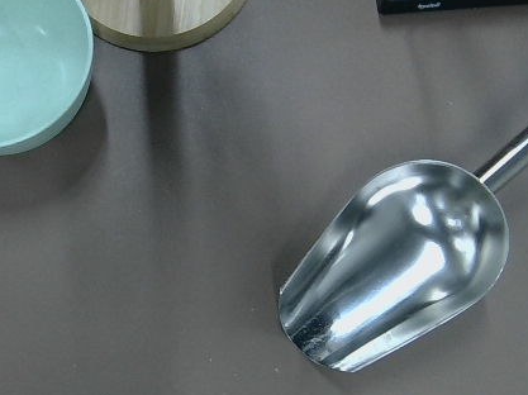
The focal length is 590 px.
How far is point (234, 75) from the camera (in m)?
0.425
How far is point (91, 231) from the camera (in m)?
0.408
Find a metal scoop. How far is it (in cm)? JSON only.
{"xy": [415, 248], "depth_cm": 37.2}
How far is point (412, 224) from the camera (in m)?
0.373
